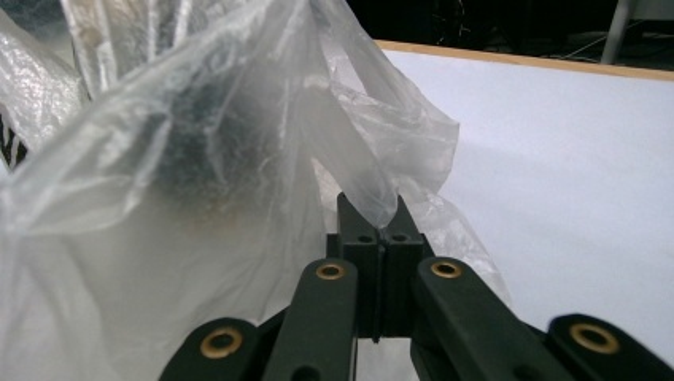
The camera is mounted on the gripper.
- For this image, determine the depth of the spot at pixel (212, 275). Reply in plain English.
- The depth is 123 mm.
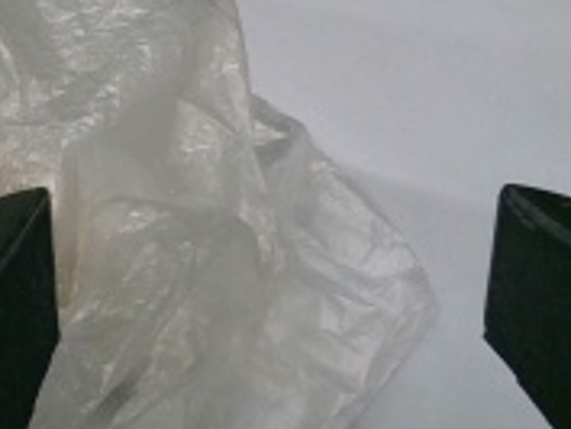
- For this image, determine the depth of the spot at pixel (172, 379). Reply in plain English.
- The depth is 219 mm.
